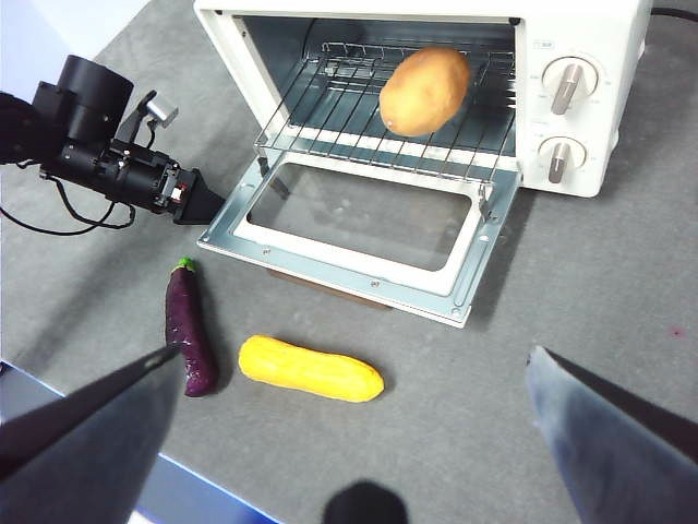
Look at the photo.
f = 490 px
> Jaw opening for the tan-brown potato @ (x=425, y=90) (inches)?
2.5 in
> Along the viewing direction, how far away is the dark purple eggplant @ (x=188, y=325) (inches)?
18.4 in
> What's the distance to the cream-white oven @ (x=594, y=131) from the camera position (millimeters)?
377 mm
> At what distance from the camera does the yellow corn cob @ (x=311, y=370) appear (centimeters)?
41.3 cm
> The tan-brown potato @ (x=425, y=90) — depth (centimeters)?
40.9 cm
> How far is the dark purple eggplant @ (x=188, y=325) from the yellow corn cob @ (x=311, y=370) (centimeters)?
13.7 cm
